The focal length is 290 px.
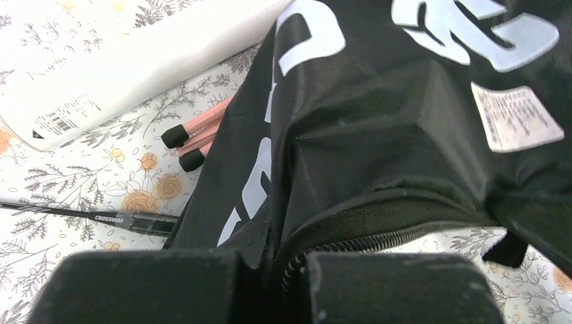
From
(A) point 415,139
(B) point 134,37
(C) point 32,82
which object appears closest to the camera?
(A) point 415,139

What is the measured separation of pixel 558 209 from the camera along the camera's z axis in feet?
0.39

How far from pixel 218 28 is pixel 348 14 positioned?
230 mm

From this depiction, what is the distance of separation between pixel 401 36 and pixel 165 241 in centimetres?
31.1

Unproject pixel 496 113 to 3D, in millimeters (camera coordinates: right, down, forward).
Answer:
(108, -27, 148)

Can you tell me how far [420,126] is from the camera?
11.7 centimetres

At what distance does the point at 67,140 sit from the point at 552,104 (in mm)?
416

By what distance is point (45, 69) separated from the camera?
348 millimetres

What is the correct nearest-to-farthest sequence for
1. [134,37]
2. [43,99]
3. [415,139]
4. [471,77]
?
1. [415,139]
2. [471,77]
3. [43,99]
4. [134,37]

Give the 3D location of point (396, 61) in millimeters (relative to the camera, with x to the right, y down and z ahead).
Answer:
(49, -47, 129)

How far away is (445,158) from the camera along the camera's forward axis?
11.6 centimetres

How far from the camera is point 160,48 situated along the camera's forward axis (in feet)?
1.03

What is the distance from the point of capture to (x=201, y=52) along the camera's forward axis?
1.108 feet

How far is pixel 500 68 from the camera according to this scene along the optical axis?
0.17 metres

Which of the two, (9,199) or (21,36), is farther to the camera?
(21,36)

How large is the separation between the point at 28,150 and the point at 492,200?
44.1cm

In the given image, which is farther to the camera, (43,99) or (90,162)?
(90,162)

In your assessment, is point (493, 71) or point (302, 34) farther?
point (493, 71)

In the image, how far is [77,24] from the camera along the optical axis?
361 mm

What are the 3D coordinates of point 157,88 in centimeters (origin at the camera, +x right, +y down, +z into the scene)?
(-15.3, -9.0, 33.8)

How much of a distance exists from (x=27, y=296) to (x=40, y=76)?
0.25m

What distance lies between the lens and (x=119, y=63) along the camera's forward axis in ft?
0.99

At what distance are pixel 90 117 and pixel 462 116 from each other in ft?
1.10
